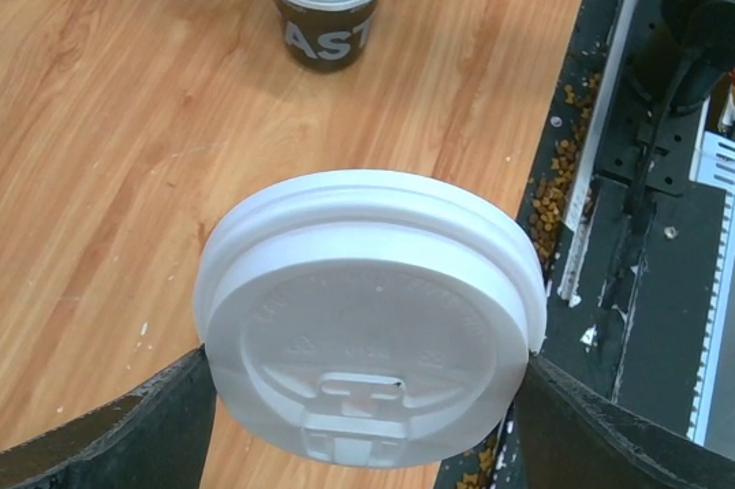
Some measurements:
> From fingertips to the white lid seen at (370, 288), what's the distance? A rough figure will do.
It measures 0.04 m.
